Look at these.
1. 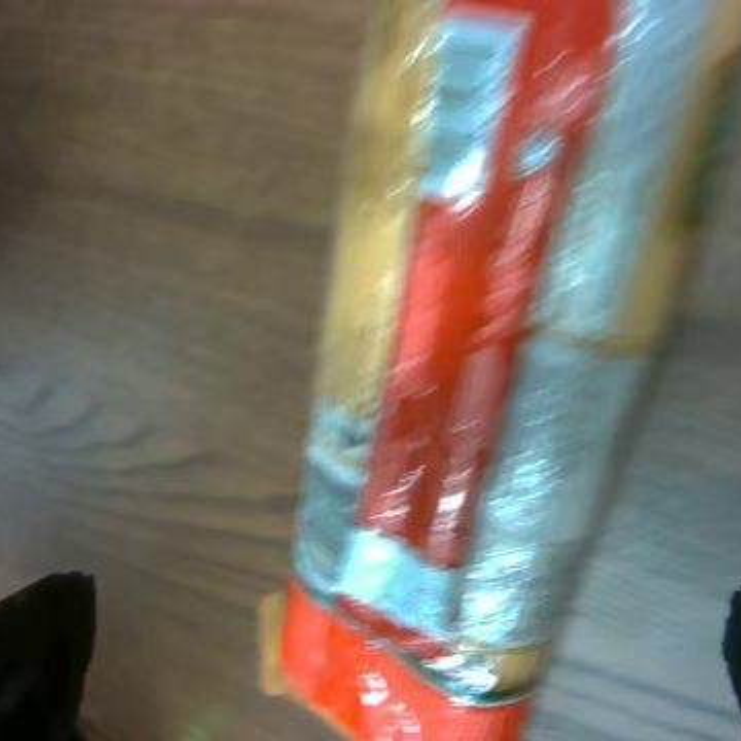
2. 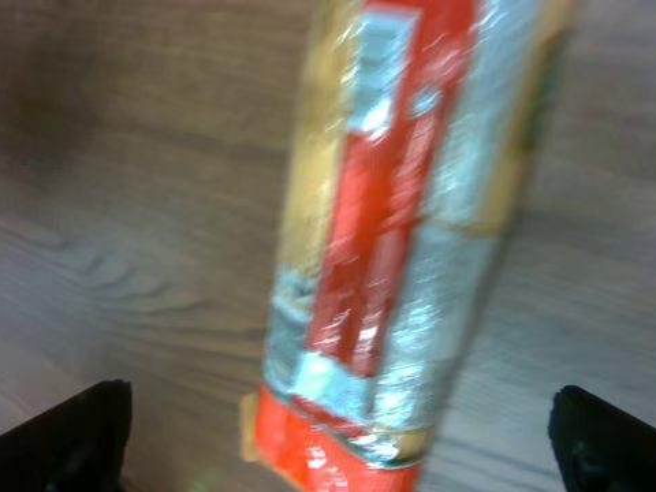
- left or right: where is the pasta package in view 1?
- Right
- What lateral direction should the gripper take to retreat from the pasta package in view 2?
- Left
